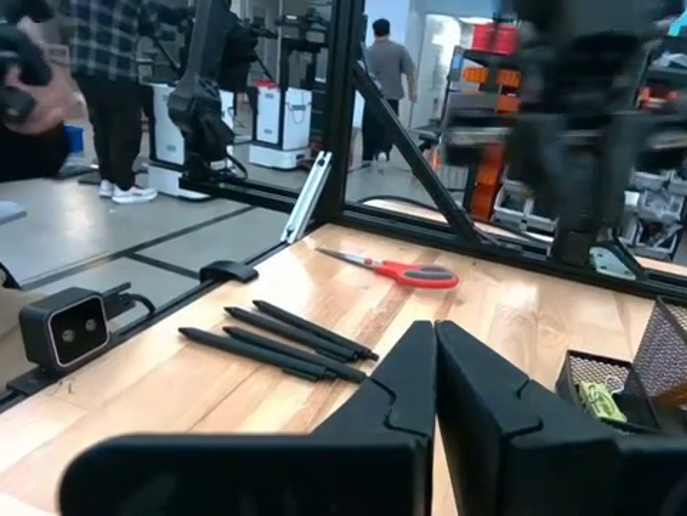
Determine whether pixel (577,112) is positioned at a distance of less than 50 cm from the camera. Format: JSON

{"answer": true}

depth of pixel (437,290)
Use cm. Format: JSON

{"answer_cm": 53.0}

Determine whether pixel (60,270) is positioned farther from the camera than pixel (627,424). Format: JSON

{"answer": true}

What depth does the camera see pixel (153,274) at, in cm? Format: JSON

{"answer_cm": 242.8}

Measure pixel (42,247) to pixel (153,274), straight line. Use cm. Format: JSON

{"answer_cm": 69.1}

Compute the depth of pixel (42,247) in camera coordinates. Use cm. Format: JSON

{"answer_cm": 261.6}

